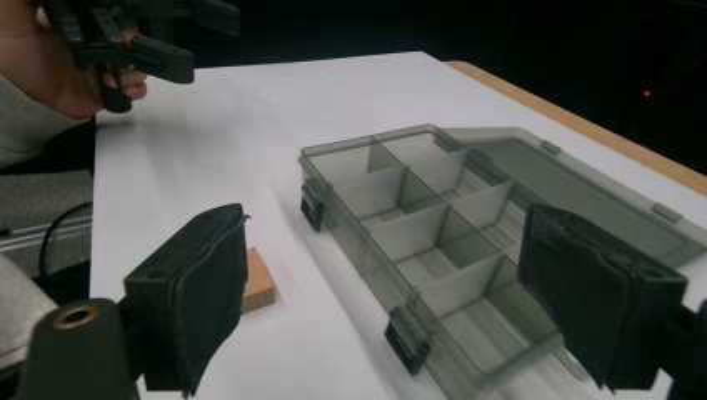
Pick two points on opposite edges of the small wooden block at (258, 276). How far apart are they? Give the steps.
True size ≈ 3.3 cm
Opposite edges: (258, 252), (258, 307)
Apparent size = 307 - 252 = 55 px
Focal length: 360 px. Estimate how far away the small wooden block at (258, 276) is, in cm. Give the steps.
Distance = focal length * true size / apparent size = 360 * 3.3 / 55 = 21.6 cm
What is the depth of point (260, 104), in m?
0.425
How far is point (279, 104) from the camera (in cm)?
43.0
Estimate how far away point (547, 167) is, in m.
0.357
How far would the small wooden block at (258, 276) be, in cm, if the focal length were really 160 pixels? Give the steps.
Distance = focal length * true size / apparent size = 160 * 3.3 / 55 = 9.6 cm
